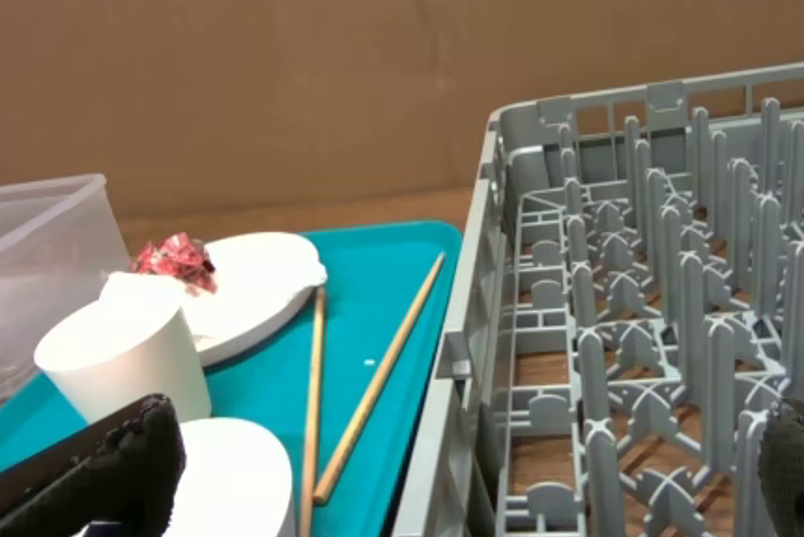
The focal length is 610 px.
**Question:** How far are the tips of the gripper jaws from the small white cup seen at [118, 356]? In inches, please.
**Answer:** 11.3

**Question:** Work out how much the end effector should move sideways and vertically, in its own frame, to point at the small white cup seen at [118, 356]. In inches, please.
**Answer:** left 7.2 / down 5.1

